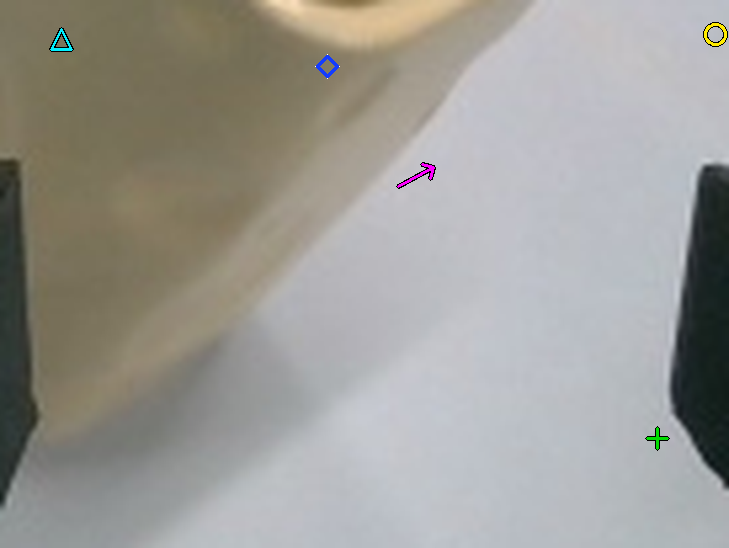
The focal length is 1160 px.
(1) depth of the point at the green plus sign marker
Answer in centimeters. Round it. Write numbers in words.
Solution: thirty centimetres
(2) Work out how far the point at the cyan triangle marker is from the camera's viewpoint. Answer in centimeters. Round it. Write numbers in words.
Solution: thirteen centimetres
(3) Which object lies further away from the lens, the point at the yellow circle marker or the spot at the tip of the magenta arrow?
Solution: the point at the yellow circle marker
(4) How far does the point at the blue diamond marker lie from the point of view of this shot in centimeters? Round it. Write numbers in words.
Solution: thirteen centimetres
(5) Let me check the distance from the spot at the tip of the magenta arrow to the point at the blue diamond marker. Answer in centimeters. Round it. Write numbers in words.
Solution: nineteen centimetres
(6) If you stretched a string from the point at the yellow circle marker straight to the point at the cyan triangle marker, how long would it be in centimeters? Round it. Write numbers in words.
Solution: thirty-six centimetres
